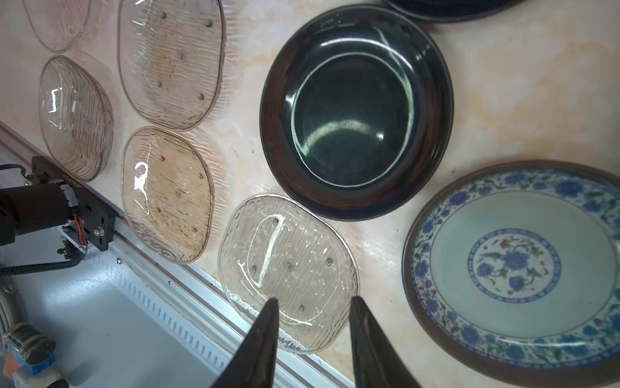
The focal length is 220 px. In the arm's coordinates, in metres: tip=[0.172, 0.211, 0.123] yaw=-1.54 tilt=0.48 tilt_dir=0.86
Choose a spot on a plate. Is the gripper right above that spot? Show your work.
Plate: at (356, 104)
Spot straight below the gripper: (354, 225)
Error right in the image ≈ 0.000 m
Error up in the image ≈ 0.098 m
Image right, in the arm's axes = (cos(yaw), sin(yaw)) = (cos(-1.54), sin(-1.54)) = (0.031, -1.000)
Image up, in the arm's axes = (-sin(yaw), cos(yaw)) = (1.000, 0.031)
Move = error right · image right + error up · image up = 0.000 · (0.031, -1.000) + 0.098 · (1.000, 0.031) = (0.098, 0.003) m
New position = tip + move = (0.172, 0.211) + (0.098, 0.003) = (0.270, 0.214) m
Distance to move = √(0.098² + 0.003²) = 0.098 m
Lined up (within 0.02 m)? 0.098 ≥ 0.02, so no
